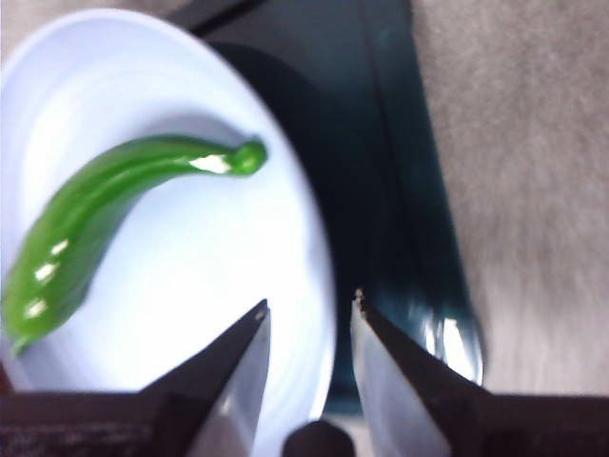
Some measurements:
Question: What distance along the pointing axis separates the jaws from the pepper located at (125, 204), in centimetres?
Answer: That'd be 6.4 cm.

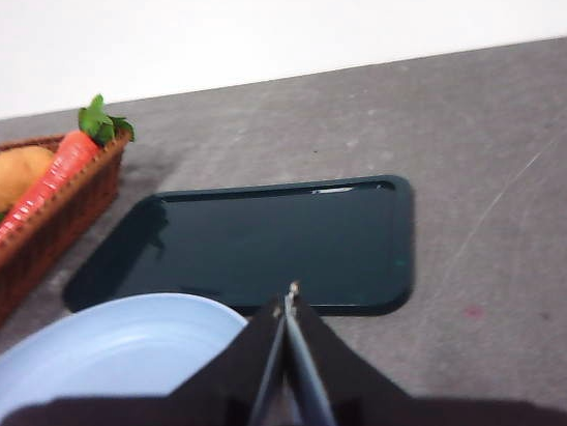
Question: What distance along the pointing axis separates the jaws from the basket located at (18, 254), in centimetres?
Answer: That'd be 21.3 cm.

